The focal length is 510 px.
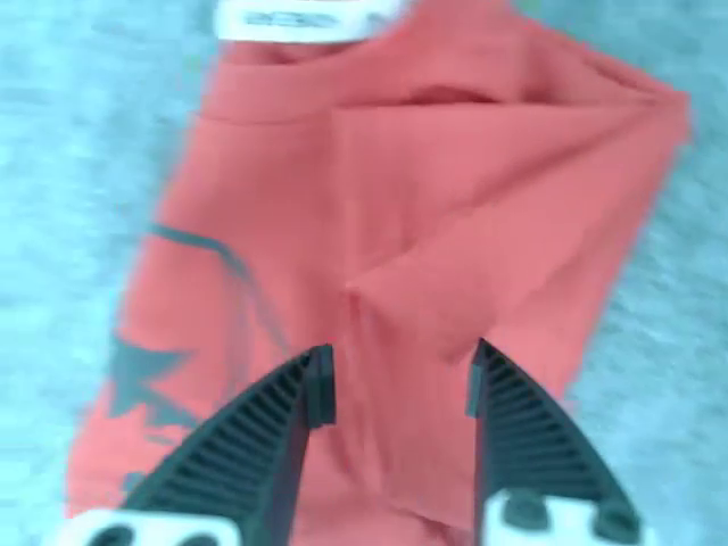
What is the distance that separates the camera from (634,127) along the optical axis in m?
0.131

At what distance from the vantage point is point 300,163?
0.459 ft

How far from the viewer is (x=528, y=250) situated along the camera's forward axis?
13.6cm

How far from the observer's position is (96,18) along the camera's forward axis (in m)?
0.155

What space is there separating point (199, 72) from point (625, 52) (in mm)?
120

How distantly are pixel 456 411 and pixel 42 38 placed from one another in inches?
6.60

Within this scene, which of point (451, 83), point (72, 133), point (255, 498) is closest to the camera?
point (255, 498)

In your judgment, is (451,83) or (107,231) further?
(107,231)

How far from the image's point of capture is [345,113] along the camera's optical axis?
0.138 m

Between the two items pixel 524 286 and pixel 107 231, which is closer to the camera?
pixel 524 286

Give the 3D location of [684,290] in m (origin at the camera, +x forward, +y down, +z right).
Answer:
(0.143, 0.004, 0.090)

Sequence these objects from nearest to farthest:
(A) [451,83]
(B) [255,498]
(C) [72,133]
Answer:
1. (B) [255,498]
2. (A) [451,83]
3. (C) [72,133]

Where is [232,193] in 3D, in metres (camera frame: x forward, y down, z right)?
(0.141, -0.022, -0.035)

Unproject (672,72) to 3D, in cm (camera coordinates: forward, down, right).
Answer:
(13.8, -5.4, 8.3)

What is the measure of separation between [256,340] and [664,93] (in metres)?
0.130

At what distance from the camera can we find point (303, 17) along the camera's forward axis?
0.465 ft

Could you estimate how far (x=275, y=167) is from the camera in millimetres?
140

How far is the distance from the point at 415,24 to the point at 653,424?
0.429 feet

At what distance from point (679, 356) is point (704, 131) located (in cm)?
6.2

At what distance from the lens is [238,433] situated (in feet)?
0.316

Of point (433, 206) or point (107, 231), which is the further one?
point (107, 231)

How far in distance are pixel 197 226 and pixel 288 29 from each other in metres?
0.061

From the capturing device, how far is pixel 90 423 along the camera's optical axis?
168 millimetres
